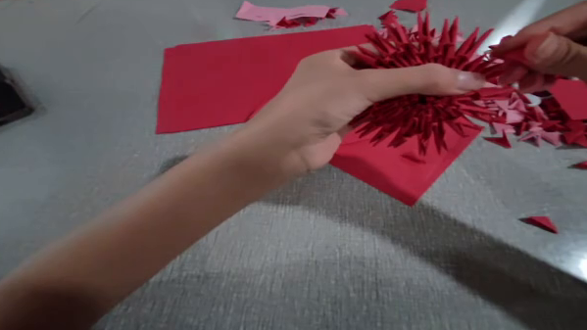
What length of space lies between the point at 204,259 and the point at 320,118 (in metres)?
0.20

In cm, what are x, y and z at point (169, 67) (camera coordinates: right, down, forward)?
(-17.1, -17.9, 42.3)

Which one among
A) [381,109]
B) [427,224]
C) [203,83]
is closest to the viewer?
[381,109]

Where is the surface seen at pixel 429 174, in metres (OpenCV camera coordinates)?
(0.132, 0.012, 0.291)

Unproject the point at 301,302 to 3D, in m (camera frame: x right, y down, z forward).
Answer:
(0.006, 0.135, 0.236)

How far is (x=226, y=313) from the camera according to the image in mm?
238

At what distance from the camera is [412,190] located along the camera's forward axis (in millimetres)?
283

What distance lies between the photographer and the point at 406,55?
0.15 metres

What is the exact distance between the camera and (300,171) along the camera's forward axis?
162 millimetres

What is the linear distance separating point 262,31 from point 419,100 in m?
0.40

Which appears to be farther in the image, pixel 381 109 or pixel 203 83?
pixel 203 83

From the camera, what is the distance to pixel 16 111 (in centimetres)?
38.4

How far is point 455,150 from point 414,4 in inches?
14.45

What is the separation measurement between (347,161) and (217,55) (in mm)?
290

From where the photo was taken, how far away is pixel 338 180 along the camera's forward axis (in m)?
0.29

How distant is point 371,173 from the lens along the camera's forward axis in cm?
29.6

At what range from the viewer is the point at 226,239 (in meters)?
0.27

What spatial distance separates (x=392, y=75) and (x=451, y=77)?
2.9cm

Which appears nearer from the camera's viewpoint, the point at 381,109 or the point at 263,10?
the point at 381,109

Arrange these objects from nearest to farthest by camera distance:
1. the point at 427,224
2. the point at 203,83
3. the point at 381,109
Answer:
1. the point at 381,109
2. the point at 427,224
3. the point at 203,83

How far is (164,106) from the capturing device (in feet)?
1.24

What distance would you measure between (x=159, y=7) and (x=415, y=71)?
57.3cm
